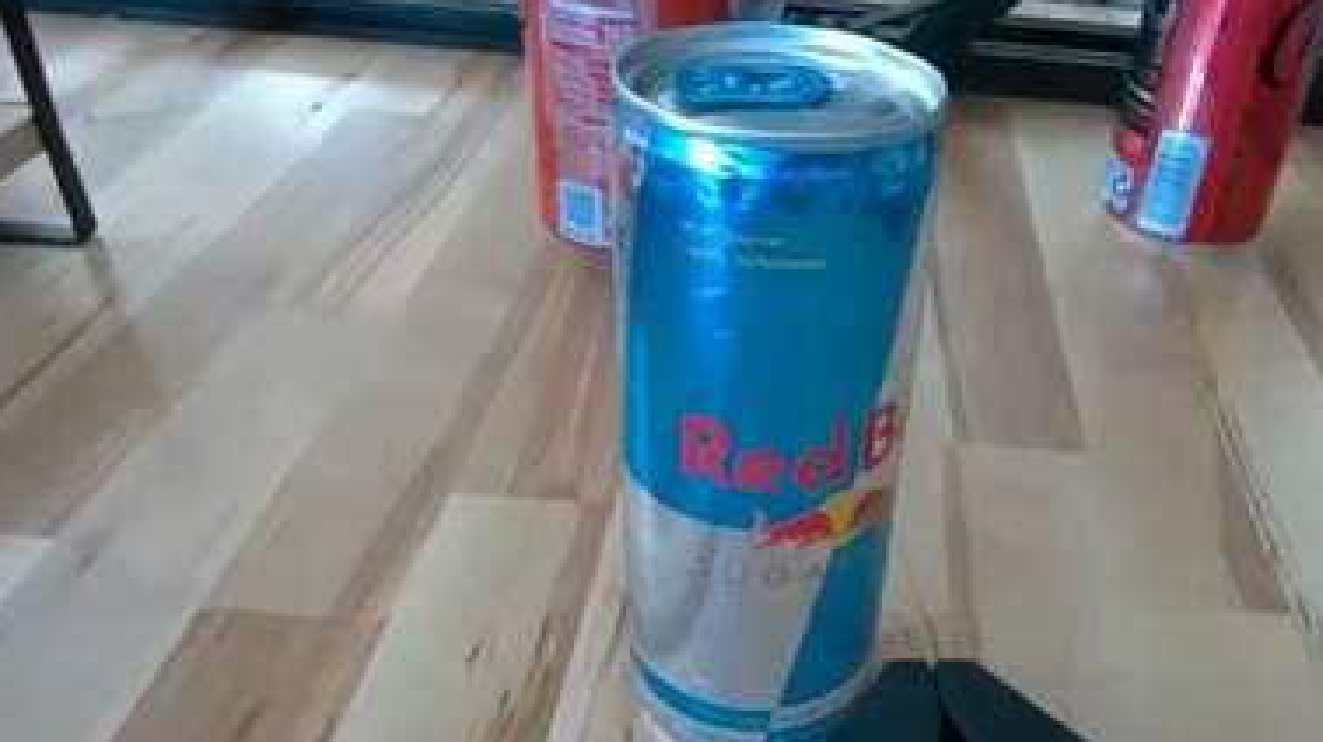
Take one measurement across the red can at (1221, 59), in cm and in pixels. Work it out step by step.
Real span ≈ 6.3 cm
Edge pixels: (1140, 39), (1310, 82)
Span in pixels = √((1310 − 1140)² + (82 − 39)²) = 175 px
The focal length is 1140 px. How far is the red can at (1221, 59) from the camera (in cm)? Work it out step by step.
Distance from the camera = focal length × real span / span in pixels = 1140 × 6.3 / 175 = 41.0 cm
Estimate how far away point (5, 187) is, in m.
0.413
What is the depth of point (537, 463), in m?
0.315
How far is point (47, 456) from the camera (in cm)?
30.1
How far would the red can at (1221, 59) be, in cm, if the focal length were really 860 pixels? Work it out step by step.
Distance from the camera = focal length × real span / span in pixels = 860 × 6.3 / 175 = 31.0 cm
